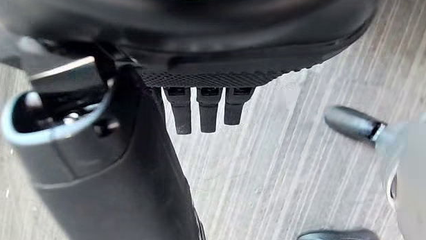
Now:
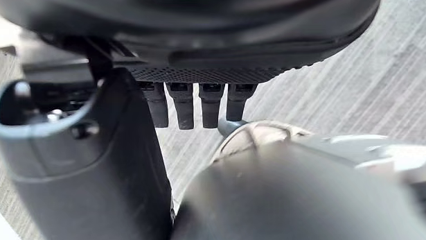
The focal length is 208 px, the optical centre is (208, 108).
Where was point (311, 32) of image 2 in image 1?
on the gripper
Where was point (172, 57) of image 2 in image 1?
on the gripper
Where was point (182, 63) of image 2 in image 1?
on the gripper
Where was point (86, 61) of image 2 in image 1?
moved
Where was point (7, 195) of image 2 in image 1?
out of view
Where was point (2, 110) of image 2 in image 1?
on the gripper
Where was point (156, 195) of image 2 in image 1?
on the gripper
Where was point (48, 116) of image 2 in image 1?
moved
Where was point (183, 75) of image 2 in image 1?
on the gripper
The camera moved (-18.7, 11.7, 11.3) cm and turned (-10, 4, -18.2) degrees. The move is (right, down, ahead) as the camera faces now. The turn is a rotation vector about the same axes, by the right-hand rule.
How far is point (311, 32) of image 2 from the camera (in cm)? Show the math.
In image 1: it moves with the camera, so can't triangulate
Depth ≈ 5.8 cm
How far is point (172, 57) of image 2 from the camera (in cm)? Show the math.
In image 1: it moves with the camera, so can't triangulate
Depth ≈ 6.6 cm
